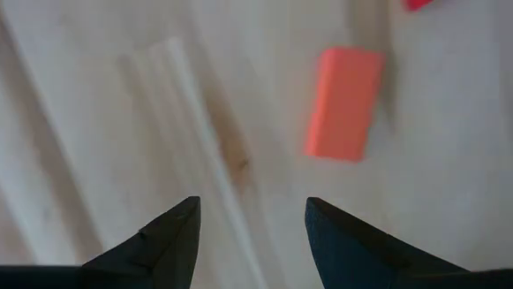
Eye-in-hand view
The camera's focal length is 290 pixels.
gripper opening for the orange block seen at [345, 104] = 1.3 in
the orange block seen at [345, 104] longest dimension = 2.4 in
